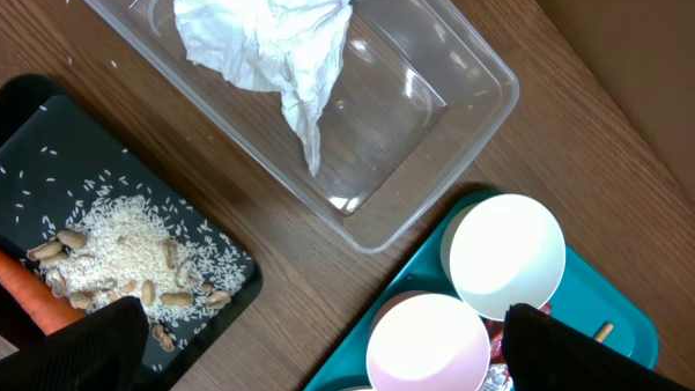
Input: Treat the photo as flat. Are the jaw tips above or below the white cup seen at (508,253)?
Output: Below
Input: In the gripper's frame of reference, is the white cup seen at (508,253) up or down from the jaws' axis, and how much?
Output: Down by 15.3cm
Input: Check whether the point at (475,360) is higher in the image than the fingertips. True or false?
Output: False
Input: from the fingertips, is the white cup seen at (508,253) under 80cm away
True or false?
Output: True
